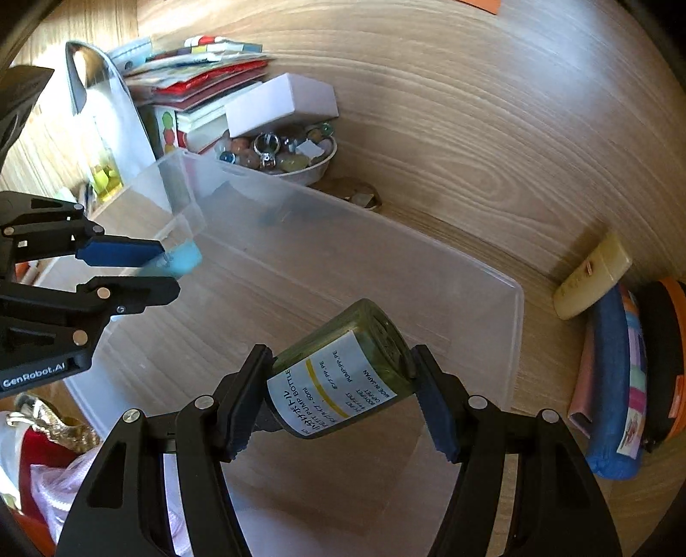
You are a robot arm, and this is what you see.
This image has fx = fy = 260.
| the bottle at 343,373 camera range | 8.0 centimeters |
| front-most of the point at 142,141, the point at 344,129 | the point at 142,141 |
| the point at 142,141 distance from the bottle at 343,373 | 24.2 centimeters |
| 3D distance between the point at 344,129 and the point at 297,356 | 22.0 centimeters |
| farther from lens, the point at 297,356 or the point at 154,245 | the point at 154,245 |
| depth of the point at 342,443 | 13.5 centimeters |
